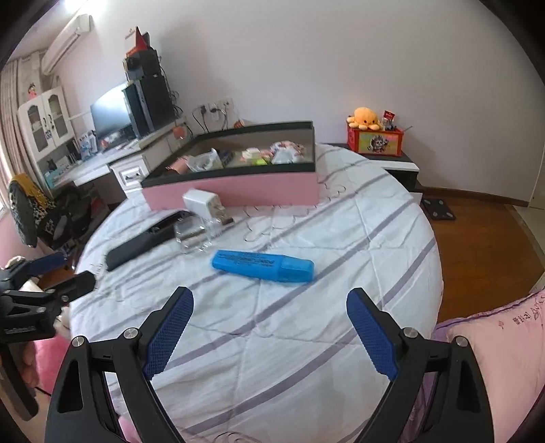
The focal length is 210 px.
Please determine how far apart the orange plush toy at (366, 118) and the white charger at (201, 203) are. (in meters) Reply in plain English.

Looks like 1.107 m.

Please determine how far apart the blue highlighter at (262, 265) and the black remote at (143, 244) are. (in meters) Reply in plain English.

Looks like 0.171 m.

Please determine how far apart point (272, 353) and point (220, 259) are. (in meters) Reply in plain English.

Looks like 0.105 m.

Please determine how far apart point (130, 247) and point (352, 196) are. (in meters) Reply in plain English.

Looks like 0.311 m.

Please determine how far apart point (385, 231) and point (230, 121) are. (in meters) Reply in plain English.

Looks like 1.340 m.

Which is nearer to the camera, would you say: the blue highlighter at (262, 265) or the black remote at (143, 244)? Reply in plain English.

The blue highlighter, by the look of it.

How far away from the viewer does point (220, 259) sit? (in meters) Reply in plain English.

About 0.205 m.

